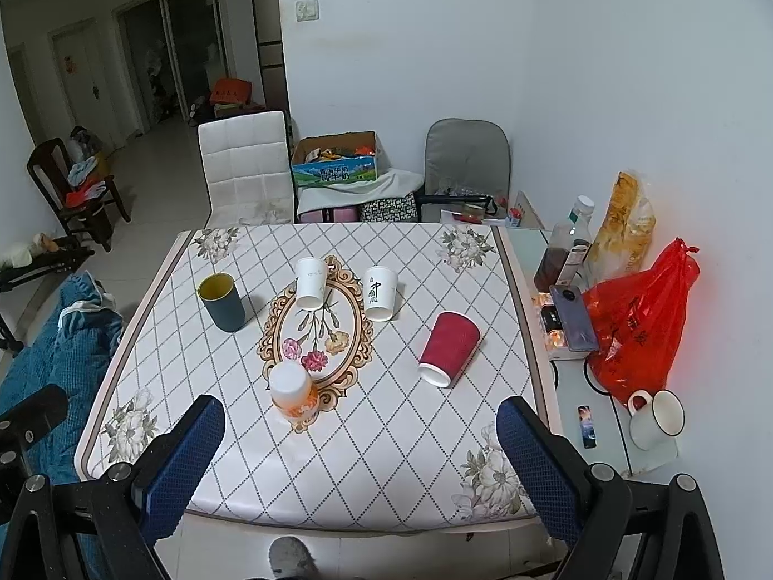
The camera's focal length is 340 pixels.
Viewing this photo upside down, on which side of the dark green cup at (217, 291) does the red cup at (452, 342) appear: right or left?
left
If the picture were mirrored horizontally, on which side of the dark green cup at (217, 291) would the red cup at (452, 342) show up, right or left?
left
